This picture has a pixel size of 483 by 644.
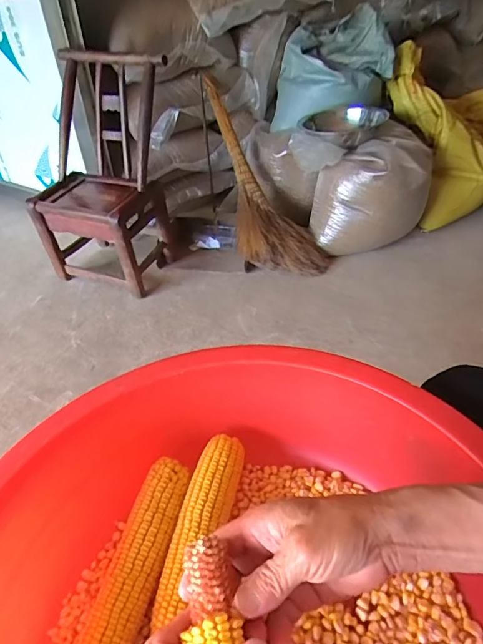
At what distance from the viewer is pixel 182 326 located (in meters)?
1.298

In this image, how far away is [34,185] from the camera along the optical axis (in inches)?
72.39

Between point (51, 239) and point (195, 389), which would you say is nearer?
point (195, 389)

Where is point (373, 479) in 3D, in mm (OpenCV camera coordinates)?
(150, 179, 489)

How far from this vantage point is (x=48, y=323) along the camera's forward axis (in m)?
1.321

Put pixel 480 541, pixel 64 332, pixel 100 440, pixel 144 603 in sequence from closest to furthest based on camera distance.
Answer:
pixel 480 541
pixel 144 603
pixel 100 440
pixel 64 332

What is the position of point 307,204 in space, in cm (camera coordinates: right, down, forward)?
(24.7, -43.9, 161.7)

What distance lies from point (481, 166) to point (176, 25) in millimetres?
1196

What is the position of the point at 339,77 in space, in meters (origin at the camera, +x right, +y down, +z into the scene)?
(0.323, -0.804, 1.413)

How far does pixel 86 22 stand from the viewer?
1245 mm

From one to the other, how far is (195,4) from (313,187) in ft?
2.255

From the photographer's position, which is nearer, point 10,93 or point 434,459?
point 434,459

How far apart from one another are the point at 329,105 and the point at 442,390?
1.332m

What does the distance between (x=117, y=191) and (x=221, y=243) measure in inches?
16.34

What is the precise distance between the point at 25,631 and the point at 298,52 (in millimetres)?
1596

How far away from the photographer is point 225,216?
1585 mm

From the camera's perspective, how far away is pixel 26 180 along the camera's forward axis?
5.994 feet

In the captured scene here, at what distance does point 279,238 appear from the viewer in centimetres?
143.2

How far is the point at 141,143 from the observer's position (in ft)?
4.090

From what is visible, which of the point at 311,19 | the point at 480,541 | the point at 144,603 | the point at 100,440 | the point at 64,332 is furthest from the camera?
the point at 311,19

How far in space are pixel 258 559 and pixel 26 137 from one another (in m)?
1.828

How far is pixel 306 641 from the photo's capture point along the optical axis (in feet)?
1.285

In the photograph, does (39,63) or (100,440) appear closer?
(100,440)
